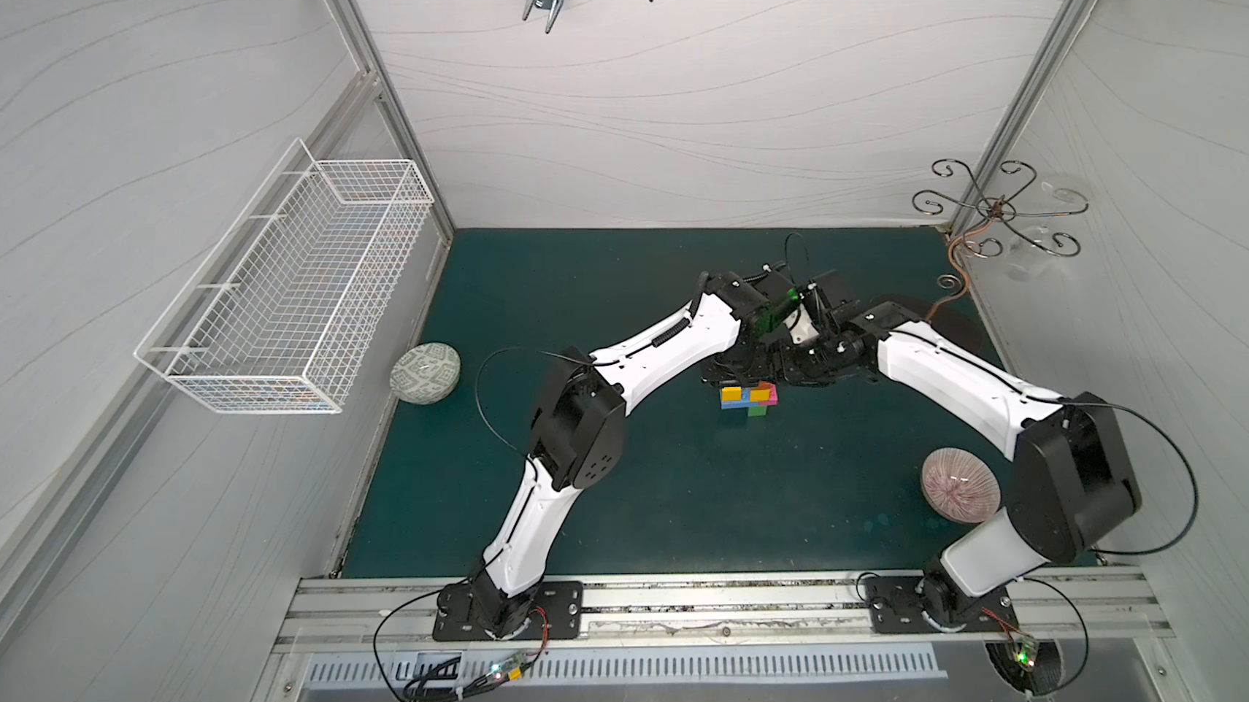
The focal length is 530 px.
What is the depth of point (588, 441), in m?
0.52
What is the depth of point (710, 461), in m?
0.89
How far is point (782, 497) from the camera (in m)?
0.85
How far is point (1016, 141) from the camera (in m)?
1.06
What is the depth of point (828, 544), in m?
0.81
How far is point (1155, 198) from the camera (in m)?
0.75
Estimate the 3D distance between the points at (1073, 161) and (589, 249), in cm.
93.4
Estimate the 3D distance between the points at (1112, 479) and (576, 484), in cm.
49.1
